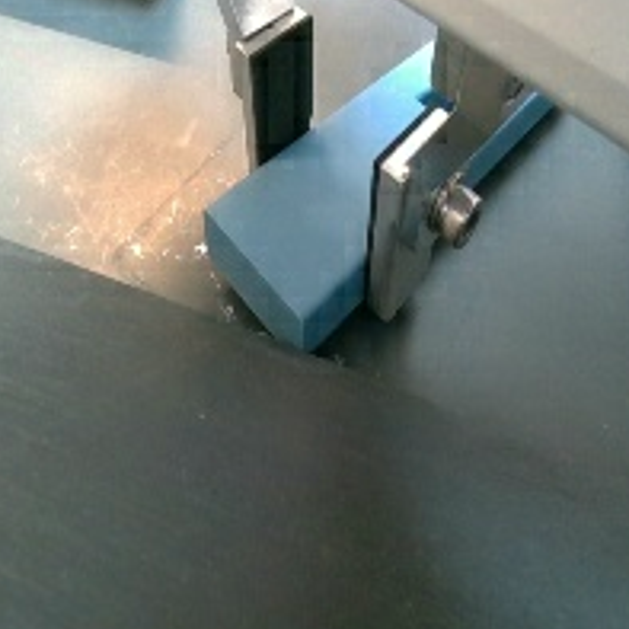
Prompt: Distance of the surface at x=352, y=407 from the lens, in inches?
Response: 3.9 in

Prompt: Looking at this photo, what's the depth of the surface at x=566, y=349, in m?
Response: 0.143 m

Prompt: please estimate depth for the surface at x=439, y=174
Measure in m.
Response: 0.114 m

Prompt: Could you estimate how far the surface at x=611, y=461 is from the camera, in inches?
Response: 5.0 in

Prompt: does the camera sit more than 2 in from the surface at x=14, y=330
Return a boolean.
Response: True

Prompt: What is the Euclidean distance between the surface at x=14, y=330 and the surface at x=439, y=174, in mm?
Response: 89 mm

